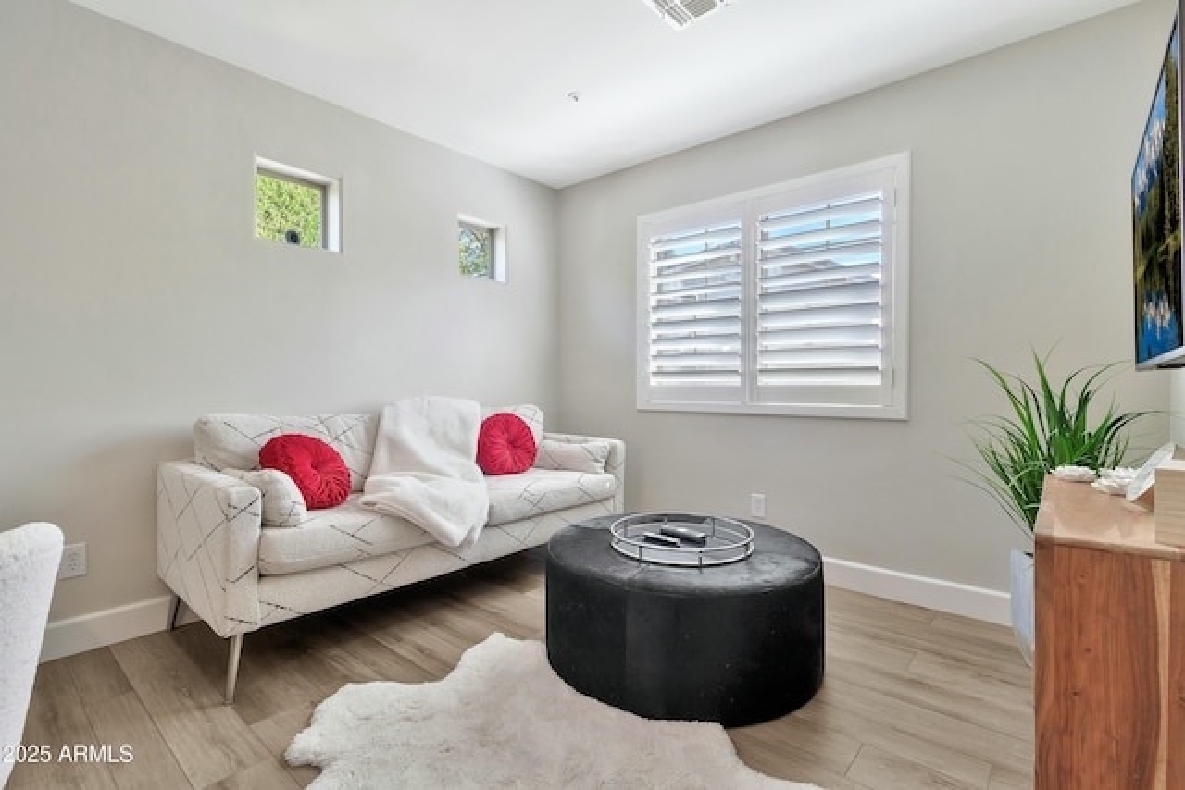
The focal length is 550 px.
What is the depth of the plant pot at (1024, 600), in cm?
188.5
